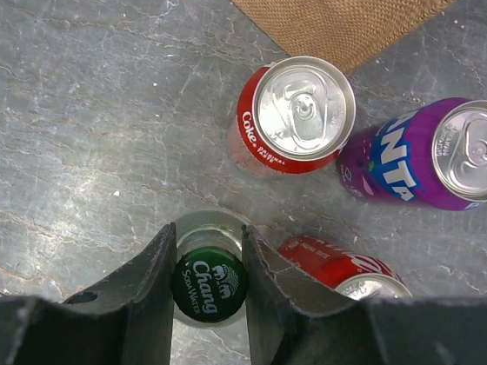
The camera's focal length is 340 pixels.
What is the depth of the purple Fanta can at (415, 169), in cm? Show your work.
Actual span ≈ 5.5 cm
Endpoints: (415, 111), (415, 205)
Span in the image = 205 − 111 = 94 px
Distance from the camera = focal length × actual span ÷ span in the image = 340 × 5.5 ÷ 94 = 19.9 cm
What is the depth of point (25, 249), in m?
0.282
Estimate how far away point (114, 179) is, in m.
0.284
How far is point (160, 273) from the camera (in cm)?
9.3
